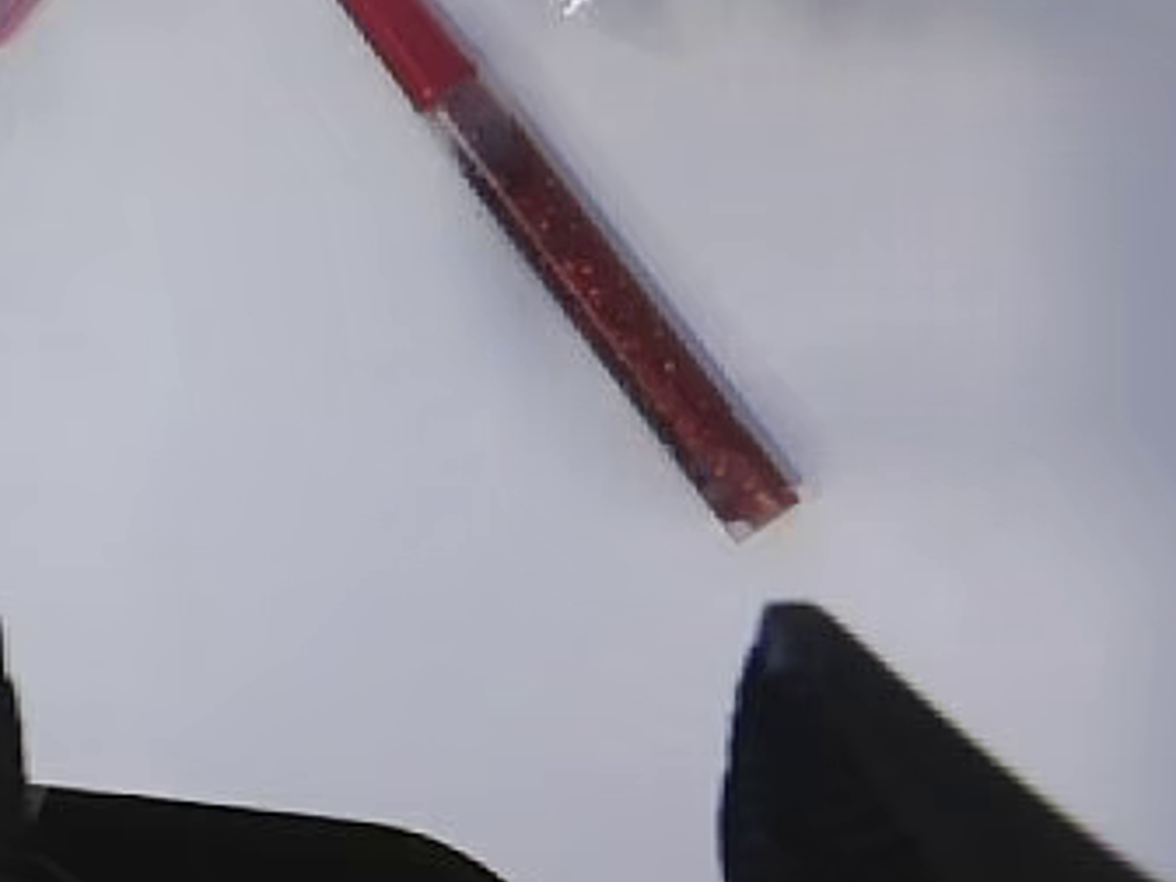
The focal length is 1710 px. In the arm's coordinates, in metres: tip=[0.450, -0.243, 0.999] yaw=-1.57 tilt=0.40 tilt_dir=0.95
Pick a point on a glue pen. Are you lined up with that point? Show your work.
Glue pen: pixel (554, 236)
Going straight down, the gripper lands at: (711, 224)
Offset right in the image ≈ -0.028 m
Offset up in the image ≈ -0.002 m
Image right, in the arm's axes = (cos(yaw), sin(yaw)) = (cos(-1.57), sin(-1.57)) = (0.001, -1.000)
Image up, in the arm's axes = (-sin(yaw), cos(yaw)) = (1.000, 0.001)
Move = offset right × image right + offset up × image up = -0.028 × (0.001, -1.000) + (-0.002) × (1.000, 0.001) = (-0.002, 0.028) m
Target = tip + move = (0.450, -0.243) + (-0.002, 0.028) = (0.448, -0.215) m
Distance to move = √((-0.002)² + 0.028²) = 0.028 m
Lined up (within 0.02 m)? 0.028 ≥ 0.02, so no
